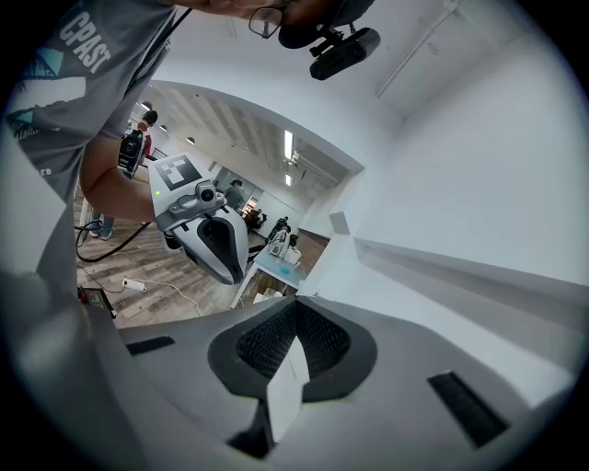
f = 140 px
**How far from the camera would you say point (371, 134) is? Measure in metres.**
Looks like 1.123 metres.

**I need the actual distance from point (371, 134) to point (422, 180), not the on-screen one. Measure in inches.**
Around 34.3 inches.

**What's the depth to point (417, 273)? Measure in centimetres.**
The depth is 54.3 centimetres.

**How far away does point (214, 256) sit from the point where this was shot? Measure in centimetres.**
Close to 15.1 centimetres.

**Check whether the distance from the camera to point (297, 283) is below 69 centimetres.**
No.

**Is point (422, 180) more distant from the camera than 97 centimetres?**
No.

